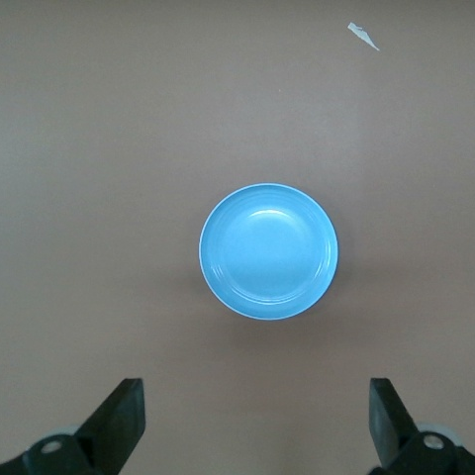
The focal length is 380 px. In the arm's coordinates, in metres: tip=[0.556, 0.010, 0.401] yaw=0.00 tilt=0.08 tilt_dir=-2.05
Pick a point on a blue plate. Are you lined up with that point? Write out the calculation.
Blue plate: pixel (269, 246)
Where the gripper would land: (285, 240)
Offset right in the image ≈ -0.024 m
Offset up in the image ≈ -0.010 m
Image right, in the arm's axes = (cos(yaw), sin(yaw)) = (cos(0.00), sin(0.00)) = (1.000, 0.000)
Image up, in the arm's axes = (-sin(yaw), cos(yaw)) = (0.000, 1.000)
Move = offset right × image right + offset up × image up = -0.024 × (1.000, 0.000) + (-0.010) × (0.000, 1.000) = (-0.024, -0.010) m
Goal = tip + move = (0.556, 0.010) + (-0.024, -0.010) = (0.532, 0.000) m
Length of the move = √((-0.024)² + (-0.010)²) = 0.026 m
Lined up (within 0.02 m)? 0.026 ≥ 0.02, so no
